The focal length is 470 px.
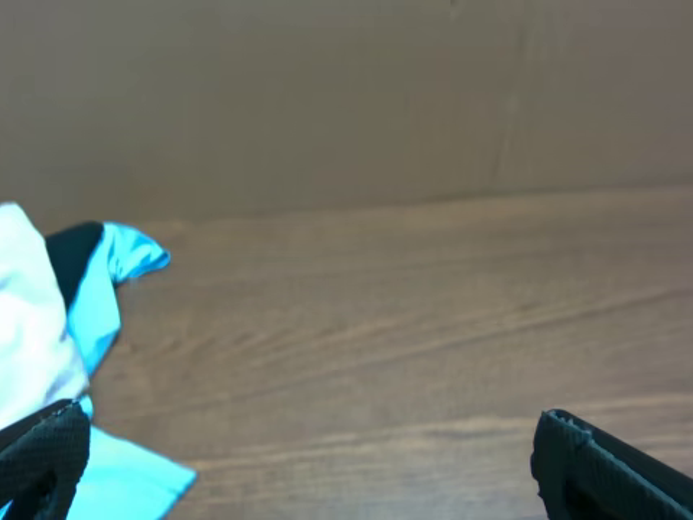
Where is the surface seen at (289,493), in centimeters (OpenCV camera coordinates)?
(-3.5, 14.0, 27.8)

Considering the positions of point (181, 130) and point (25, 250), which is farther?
point (181, 130)

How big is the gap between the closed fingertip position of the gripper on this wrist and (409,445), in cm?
23.9

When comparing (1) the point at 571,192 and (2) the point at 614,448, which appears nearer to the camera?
(2) the point at 614,448

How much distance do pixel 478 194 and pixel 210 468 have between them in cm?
53.7

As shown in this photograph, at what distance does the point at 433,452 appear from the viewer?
0.308m

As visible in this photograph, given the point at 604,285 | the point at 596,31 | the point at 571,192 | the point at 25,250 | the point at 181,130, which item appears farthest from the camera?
the point at 571,192

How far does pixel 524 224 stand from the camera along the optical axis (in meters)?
0.615

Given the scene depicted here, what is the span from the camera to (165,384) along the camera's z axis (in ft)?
1.146

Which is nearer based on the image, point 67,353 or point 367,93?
point 67,353

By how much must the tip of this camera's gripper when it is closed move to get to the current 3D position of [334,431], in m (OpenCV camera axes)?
(-0.001, 0.083, 0.225)

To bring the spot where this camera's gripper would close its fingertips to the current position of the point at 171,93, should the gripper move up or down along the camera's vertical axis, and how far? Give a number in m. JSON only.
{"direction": "up", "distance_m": 0.224}

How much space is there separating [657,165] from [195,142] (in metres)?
0.680

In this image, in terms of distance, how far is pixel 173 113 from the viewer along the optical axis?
20.96 inches

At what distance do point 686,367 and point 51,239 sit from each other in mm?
579

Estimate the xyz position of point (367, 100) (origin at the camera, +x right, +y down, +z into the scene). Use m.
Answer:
(0.024, -0.196, 0.578)

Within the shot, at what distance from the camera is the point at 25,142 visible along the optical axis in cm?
51.0

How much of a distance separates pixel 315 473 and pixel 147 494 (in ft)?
0.330

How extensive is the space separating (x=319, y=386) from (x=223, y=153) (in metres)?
0.340

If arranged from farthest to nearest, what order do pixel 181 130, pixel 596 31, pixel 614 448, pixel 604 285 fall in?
1. pixel 596 31
2. pixel 181 130
3. pixel 604 285
4. pixel 614 448

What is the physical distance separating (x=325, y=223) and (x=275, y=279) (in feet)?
0.482

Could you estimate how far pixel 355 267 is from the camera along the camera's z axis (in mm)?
509

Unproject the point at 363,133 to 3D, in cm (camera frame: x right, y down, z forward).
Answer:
(2.0, -16.1, 59.9)

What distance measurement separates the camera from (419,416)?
33.4 cm

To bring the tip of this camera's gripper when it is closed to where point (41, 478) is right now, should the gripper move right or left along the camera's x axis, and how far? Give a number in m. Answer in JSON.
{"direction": "left", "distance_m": 0.045}

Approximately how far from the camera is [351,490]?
11.09 inches

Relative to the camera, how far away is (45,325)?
329mm
